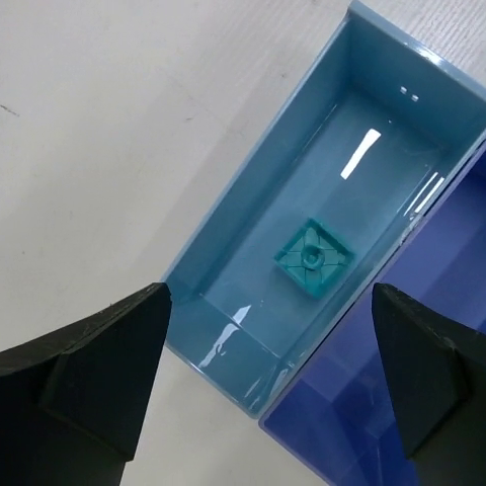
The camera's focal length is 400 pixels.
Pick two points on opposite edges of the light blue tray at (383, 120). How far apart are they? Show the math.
True span ≈ 16.5 cm
Edges: (208, 379), (432, 53)
Apparent span = sqrt((432 - 208)^2 + (379 - 53)^2) = 396 px
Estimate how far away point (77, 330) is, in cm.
9.8
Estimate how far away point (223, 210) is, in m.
0.184
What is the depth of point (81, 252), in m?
0.266
